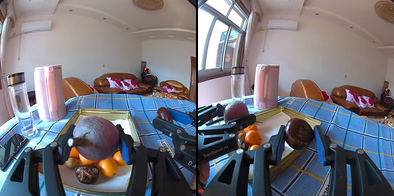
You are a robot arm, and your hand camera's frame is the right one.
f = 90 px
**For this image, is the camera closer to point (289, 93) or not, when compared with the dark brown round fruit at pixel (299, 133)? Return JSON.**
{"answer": false}

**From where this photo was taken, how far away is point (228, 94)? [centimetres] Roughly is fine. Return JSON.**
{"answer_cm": 137}

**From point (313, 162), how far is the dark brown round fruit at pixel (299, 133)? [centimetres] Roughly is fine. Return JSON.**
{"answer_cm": 16}

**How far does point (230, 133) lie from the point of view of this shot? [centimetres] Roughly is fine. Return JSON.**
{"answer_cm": 9}

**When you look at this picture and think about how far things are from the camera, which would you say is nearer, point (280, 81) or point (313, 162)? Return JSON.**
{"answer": "point (313, 162)"}

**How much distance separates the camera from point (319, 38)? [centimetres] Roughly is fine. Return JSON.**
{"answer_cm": 221}

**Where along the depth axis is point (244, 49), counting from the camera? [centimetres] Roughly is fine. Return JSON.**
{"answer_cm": 177}

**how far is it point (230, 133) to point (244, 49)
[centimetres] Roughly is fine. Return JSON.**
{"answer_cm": 240}

